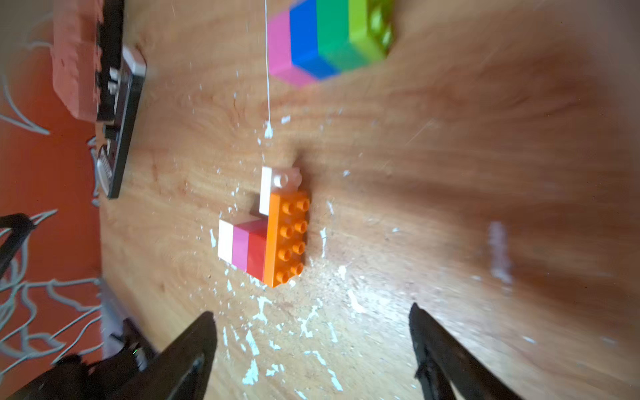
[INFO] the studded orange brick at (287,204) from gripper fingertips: 0.075 m
